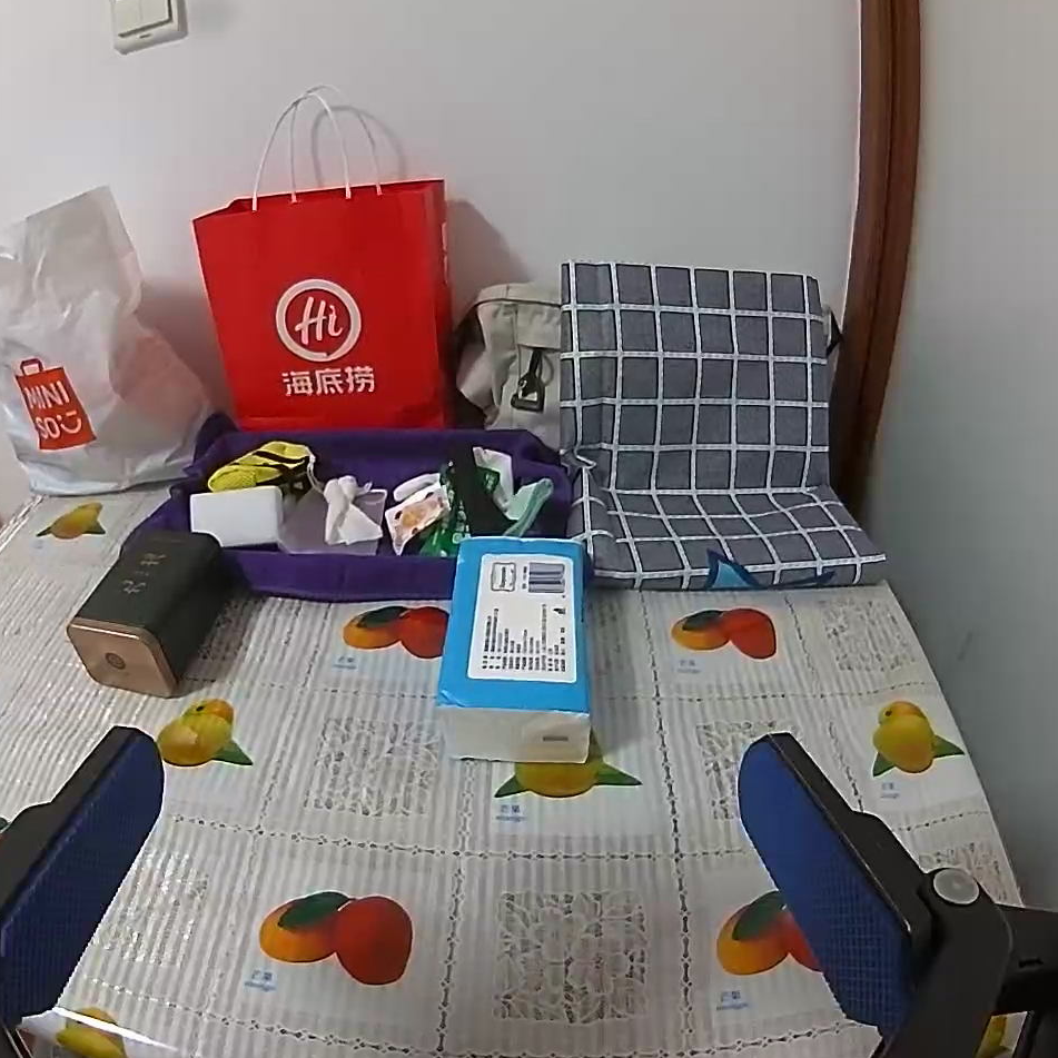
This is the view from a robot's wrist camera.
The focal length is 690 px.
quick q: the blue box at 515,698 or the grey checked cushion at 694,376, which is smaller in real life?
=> the blue box
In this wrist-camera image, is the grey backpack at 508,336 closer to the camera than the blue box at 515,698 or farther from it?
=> farther
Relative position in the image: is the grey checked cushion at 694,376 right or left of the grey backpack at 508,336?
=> right
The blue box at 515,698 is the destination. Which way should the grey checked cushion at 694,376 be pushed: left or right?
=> left
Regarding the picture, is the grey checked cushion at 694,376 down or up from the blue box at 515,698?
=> up
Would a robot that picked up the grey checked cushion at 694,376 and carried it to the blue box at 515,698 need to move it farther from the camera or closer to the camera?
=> closer
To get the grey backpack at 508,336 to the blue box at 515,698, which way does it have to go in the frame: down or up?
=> down
